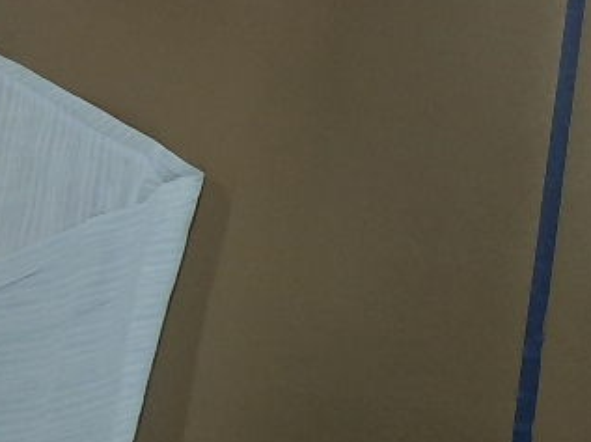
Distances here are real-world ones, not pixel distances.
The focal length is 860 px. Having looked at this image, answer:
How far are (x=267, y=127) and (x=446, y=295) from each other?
146 mm

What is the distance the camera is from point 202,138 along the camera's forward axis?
1.701 ft

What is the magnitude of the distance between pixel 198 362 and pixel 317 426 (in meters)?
0.075

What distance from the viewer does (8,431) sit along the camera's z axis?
1.608 feet

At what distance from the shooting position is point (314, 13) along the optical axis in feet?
1.721

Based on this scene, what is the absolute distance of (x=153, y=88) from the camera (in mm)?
536

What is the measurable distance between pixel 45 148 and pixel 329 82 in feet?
0.577

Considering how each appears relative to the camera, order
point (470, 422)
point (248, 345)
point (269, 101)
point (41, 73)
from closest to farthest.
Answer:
point (470, 422)
point (248, 345)
point (269, 101)
point (41, 73)

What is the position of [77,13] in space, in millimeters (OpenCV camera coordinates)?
(-137, -131, 564)

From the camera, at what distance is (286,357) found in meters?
0.469

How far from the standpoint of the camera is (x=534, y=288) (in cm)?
44.7

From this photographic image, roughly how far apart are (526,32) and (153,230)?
242 millimetres

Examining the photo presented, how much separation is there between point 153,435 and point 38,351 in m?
0.084

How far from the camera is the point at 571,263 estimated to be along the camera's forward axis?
44.6 cm

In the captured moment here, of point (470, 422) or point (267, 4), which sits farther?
point (267, 4)

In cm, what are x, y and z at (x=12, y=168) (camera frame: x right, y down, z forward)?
(-16.9, -3.2, 54.2)

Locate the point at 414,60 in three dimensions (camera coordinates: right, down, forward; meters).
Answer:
(0.070, -0.094, 0.500)

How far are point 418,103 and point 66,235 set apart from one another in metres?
0.219

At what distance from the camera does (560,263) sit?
44.7cm

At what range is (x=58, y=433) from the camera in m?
0.479

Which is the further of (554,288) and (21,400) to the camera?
(21,400)

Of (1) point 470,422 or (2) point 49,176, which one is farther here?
(2) point 49,176

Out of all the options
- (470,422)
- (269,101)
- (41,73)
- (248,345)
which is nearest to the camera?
(470,422)
